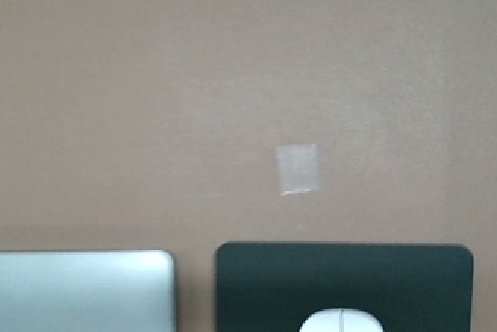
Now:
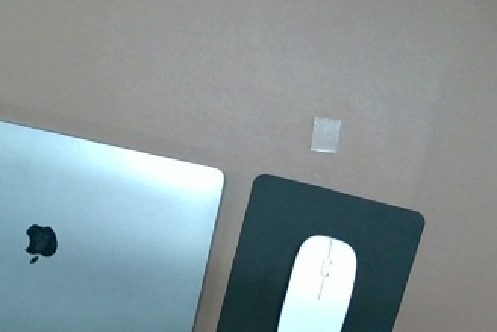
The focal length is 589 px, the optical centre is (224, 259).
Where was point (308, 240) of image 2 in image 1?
[308, 321]
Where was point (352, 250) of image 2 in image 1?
[375, 321]
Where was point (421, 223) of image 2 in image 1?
[469, 259]
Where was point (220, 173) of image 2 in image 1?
[165, 255]
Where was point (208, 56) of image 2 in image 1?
[113, 104]
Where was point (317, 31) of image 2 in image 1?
[250, 30]
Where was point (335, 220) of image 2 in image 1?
[341, 284]
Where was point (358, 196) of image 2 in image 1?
[366, 242]
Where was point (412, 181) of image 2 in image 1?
[440, 202]
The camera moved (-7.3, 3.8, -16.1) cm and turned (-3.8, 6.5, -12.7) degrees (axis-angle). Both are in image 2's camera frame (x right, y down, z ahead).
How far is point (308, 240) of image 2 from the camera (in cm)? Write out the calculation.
Same point in image 1: (308, 321)
Lens distortion: small
Corrected for the turn = (308, 321) rotated by (3.8, -6.5, 12.7) degrees = (230, 291)
Disparity in x = 230 - 308 = -78 px
Pixels from centre = 230 - 224 = 6 px
Depth = (focal length * move right - pixels from centre * move ahead) / disparity = (589 * (-7.3) - 6 * (-16.1)) / (-78) = (-4299.7 - (-96.6)) / (-78) = -4203.1 / (-78) = 53.9 cm
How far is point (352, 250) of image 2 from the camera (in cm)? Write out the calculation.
Same point in image 1: (375, 321)
Lens distortion: small
Corrected for the turn = (375, 321) rotated by (3.8, -6.5, 12.7) degrees = (293, 305)
Disparity in x = 293 - 352 = -59 px
Pixels from centre = 293 - 224 = 69 px
Depth = (focal length * move right - pixels from centre * move ahead) / disparity = (589 * (-7.3) - 69 * (-16.1)) / (-59) = (-4299.7 - (-1110.9)) / (-59) = -3188.8 / (-59) = 54.0 cm
